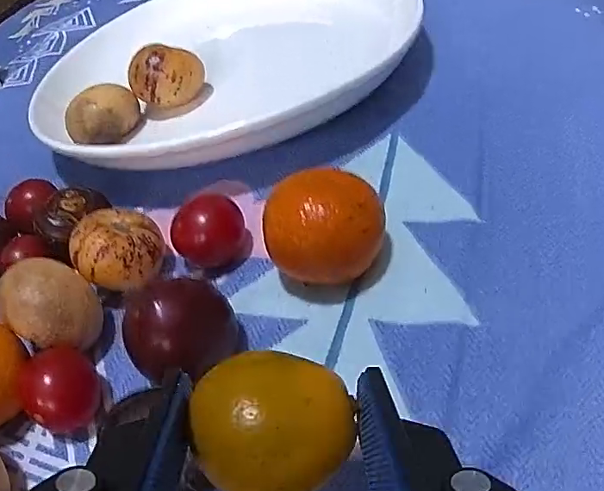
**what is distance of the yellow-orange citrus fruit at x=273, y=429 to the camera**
Close to 10.3 cm.

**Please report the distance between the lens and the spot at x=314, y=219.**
About 18.1 cm from the camera.

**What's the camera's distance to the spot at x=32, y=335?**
Around 17.8 cm.

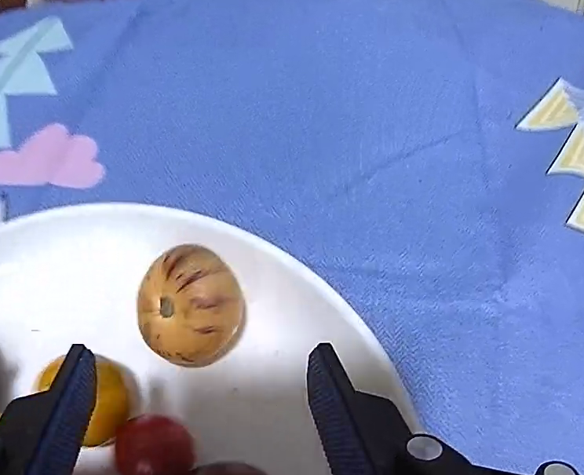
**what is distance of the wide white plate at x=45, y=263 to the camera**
Close to 19.6 cm.

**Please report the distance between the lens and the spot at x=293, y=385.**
About 18.4 cm from the camera.

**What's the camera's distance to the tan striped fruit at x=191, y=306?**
Around 17.0 cm.

